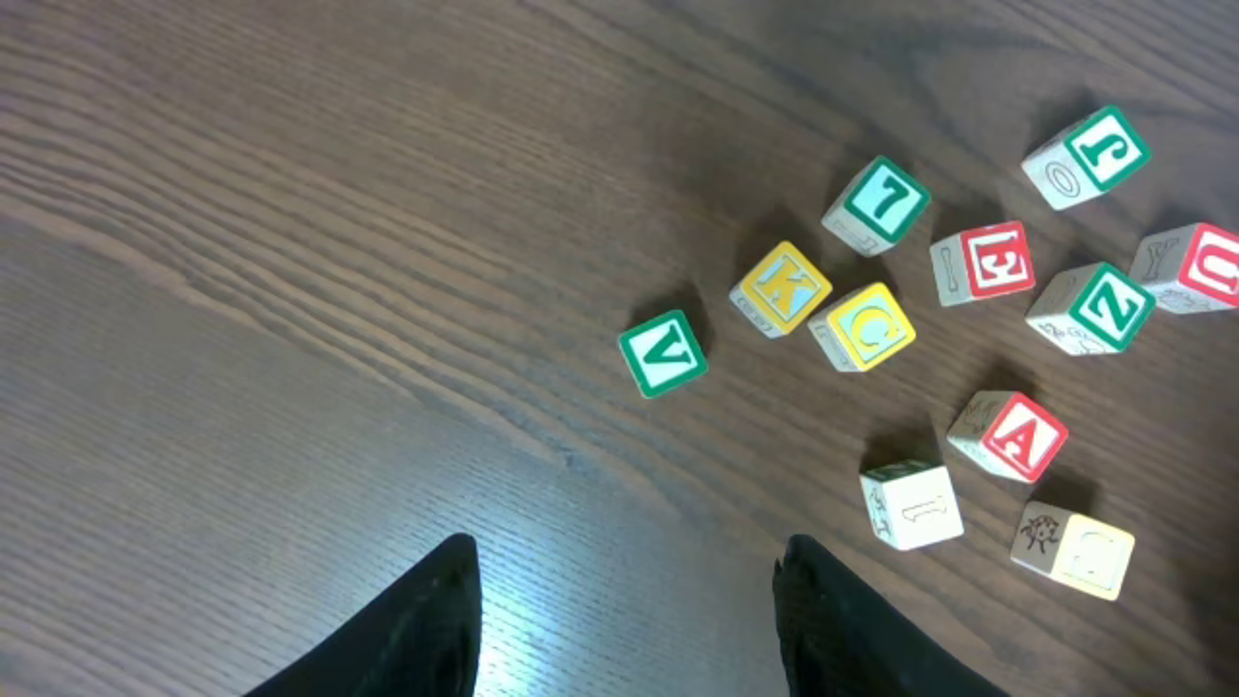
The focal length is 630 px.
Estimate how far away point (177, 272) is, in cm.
30.0
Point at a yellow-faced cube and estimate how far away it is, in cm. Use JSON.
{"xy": [862, 330], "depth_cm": 27.0}
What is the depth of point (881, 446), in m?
0.299
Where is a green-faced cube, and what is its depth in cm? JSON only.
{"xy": [1090, 310], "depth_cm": 27.2}
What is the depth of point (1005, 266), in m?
0.273
